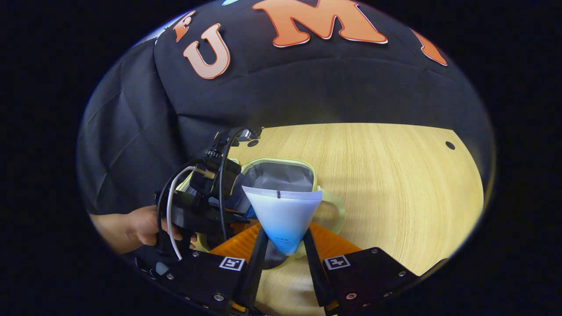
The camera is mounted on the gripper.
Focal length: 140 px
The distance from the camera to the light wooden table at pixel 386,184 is 28.0cm.
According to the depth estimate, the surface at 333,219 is 26.5cm from the camera.
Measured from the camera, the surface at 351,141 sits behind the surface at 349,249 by 36.1cm.
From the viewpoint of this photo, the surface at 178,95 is 54.3cm away.
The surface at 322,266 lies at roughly 6.2cm from the camera.
